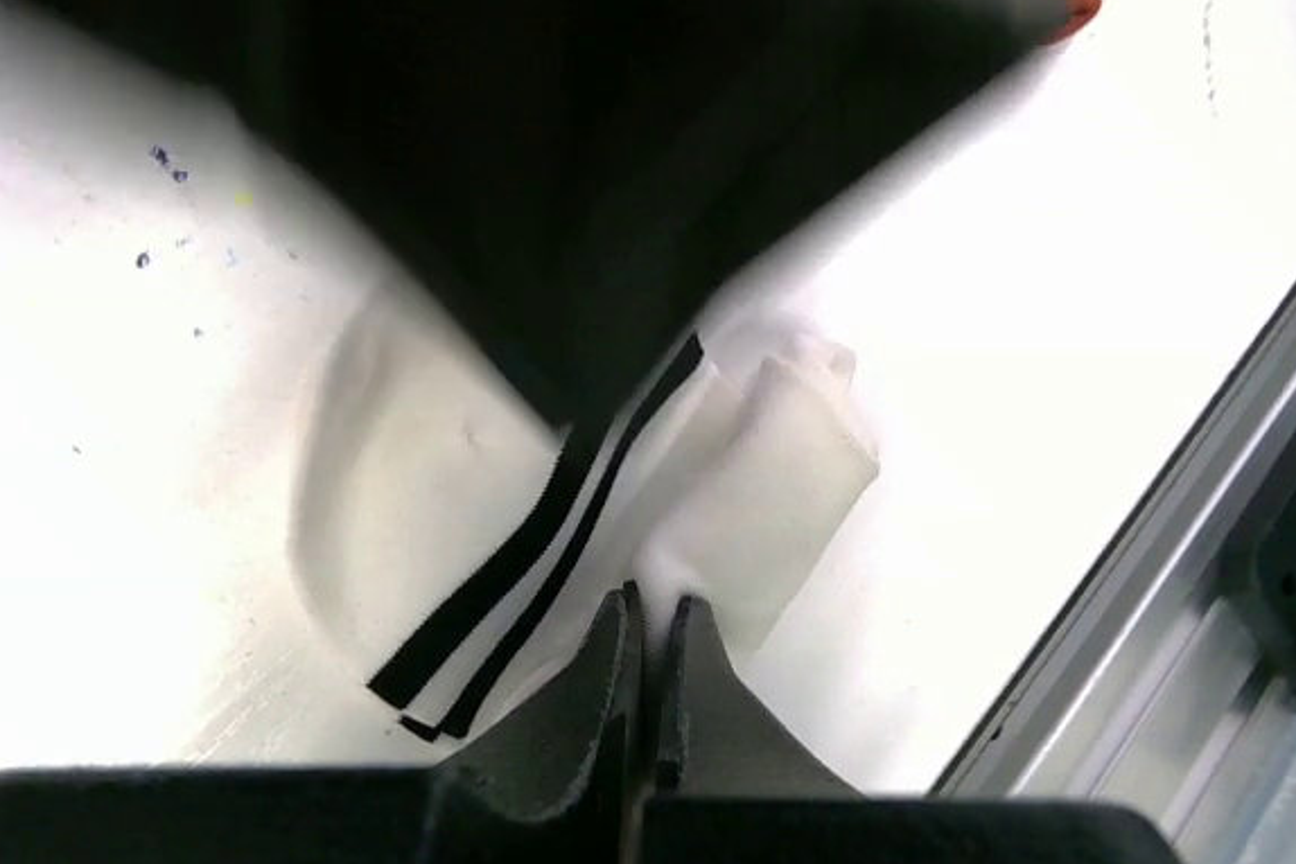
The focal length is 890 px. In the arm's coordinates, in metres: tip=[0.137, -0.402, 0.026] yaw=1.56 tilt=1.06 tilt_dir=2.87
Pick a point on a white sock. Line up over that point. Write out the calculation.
White sock: at (739, 472)
Where the gripper would land: (633, 615)
Error right in the image ≈ 0.014 m
Error up in the image ≈ 0.025 m
Image right, in the arm's axes = (cos(yaw), sin(yaw)) = (cos(1.56), sin(1.56)) = (0.011, 1.000)
Image up, in the arm's axes = (-sin(yaw), cos(yaw)) = (-1.000, 0.011)
Move = error right * image right + error up * image up = 0.014 * (0.011, 1.000) + 0.025 * (-1.000, 0.011) = (-0.025, 0.014) m
Target = tip + move = (0.137, -0.402) + (-0.025, 0.014) = (0.112, -0.388) m
Distance to move = sqrt((-0.025)^2 + 0.014^2) = 0.029 m
Lined up before moving (within 0.02 m)? 0.029 >= 0.02, so no
